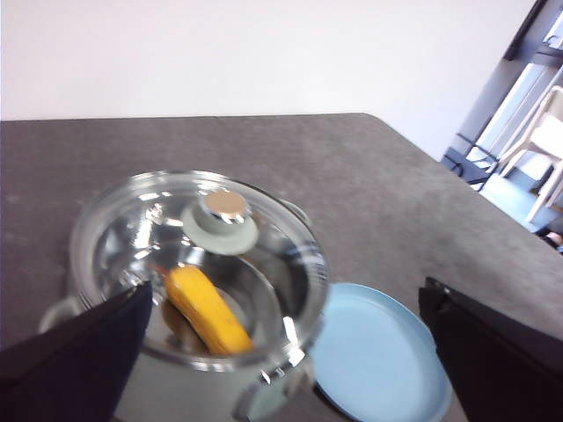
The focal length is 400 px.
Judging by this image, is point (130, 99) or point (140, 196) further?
point (130, 99)

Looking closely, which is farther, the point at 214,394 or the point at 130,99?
the point at 130,99

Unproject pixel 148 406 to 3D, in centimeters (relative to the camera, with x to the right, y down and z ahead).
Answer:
(-11.4, 15.9, 32.6)

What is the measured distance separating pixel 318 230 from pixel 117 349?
1.922 feet

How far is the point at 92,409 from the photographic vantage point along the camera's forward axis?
0.098 m

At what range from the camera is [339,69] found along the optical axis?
1.023 m

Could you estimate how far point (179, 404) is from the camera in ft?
1.054

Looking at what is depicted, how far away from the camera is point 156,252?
0.455 metres

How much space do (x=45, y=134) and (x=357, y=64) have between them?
74.3 centimetres

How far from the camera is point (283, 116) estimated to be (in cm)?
100.6

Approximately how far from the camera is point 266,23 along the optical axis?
31.93 inches

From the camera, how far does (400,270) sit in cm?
66.8

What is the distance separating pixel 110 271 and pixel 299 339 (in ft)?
0.642

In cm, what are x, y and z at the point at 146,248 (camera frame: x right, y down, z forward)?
(-15.8, 4.1, 44.6)

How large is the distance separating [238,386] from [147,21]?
0.620m

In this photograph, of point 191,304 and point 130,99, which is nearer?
point 191,304

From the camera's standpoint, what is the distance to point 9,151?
1.988 feet

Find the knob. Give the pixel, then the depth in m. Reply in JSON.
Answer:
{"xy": [221, 221], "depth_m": 0.344}
